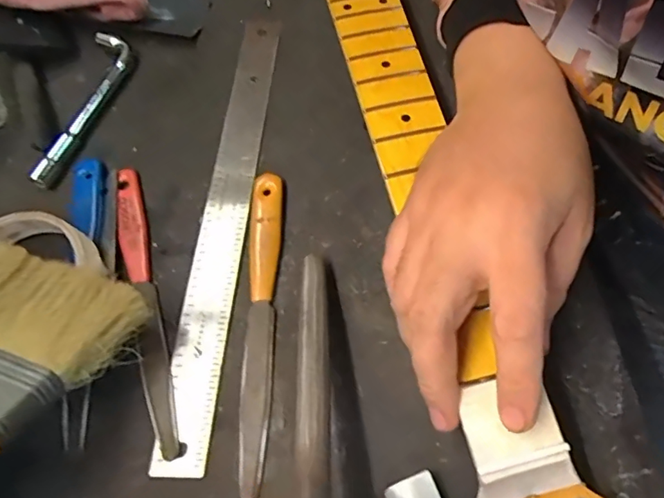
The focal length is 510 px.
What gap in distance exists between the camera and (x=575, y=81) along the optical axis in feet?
0.890

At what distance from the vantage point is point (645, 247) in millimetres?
355

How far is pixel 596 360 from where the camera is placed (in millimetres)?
271

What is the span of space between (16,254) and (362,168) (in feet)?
0.673

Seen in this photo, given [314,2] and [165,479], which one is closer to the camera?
[165,479]

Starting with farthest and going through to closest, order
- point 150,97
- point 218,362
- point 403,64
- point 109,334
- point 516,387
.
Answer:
point 150,97 → point 403,64 → point 218,362 → point 109,334 → point 516,387

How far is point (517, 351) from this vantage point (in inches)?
8.15

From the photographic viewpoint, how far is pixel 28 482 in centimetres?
28.3

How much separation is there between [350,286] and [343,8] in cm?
20.6

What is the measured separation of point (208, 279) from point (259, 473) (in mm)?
114

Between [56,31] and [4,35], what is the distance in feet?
0.104

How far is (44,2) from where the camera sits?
0.394m

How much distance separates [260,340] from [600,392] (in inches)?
7.47

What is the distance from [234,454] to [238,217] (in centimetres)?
13.9

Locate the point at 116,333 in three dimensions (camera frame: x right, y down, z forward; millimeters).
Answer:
(-104, 41, 269)

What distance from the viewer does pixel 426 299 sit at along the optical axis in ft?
0.738

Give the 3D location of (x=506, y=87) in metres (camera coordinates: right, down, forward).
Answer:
(0.096, -0.089, 0.269)

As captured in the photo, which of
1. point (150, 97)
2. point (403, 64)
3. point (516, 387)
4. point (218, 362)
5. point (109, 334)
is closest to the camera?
point (516, 387)

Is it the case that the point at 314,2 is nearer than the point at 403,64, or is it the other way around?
the point at 403,64

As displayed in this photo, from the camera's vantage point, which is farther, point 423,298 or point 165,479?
point 165,479

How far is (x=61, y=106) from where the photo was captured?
1.322 ft

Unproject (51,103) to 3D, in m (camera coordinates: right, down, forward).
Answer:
(-0.201, -0.107, 0.398)

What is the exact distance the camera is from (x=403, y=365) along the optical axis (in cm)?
28.7
